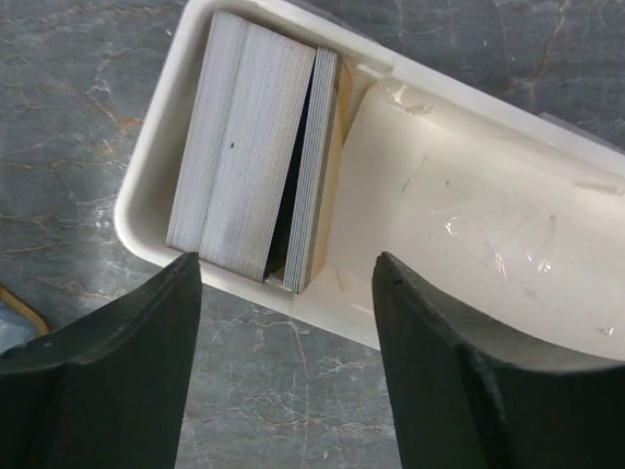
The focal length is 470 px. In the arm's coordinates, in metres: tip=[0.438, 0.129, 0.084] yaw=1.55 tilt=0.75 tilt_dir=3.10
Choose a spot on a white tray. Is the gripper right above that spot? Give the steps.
White tray: pixel (588, 247)
Where the gripper would land: (286, 250)
Offset right in the picture ≈ 0.142 m
Offset up in the picture ≈ -0.011 m
Picture right, in the arm's axes = (cos(yaw), sin(yaw)) = (cos(1.55), sin(1.55)) = (0.021, 1.000)
Picture up, in the arm's axes = (-sin(yaw), cos(yaw)) = (-1.000, 0.021)
Move = offset right * picture right + offset up * picture up = 0.142 * (0.021, 1.000) + (-0.011) * (-1.000, 0.021) = (0.014, 0.142) m
Target = tip + move = (0.438, 0.129) + (0.014, 0.142) = (0.452, 0.271) m
Length of the move = sqrt(0.014^2 + 0.142^2) = 0.143 m
Lined up (within 0.02 m)? 0.143 >= 0.02, so no
